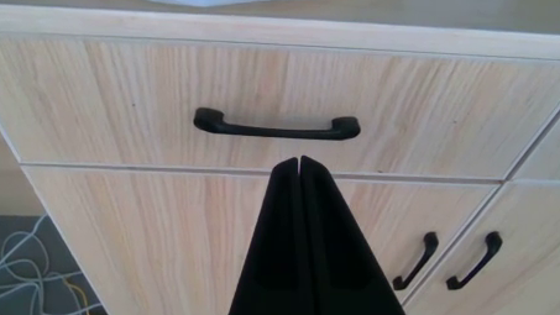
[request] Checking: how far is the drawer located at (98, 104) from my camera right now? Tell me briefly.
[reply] Depth: 10.7 inches.
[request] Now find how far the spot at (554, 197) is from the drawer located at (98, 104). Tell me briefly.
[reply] roughly 15.0 inches
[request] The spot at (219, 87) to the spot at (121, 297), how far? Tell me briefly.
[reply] roughly 14.3 inches
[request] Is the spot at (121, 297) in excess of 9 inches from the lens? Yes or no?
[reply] Yes
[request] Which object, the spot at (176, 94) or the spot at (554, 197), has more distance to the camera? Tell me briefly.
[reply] The spot at (554, 197), by depth.
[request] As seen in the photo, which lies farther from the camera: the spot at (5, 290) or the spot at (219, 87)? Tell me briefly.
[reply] The spot at (5, 290) is more distant.
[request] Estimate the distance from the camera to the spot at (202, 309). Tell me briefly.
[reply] Roughly 21.3 inches.
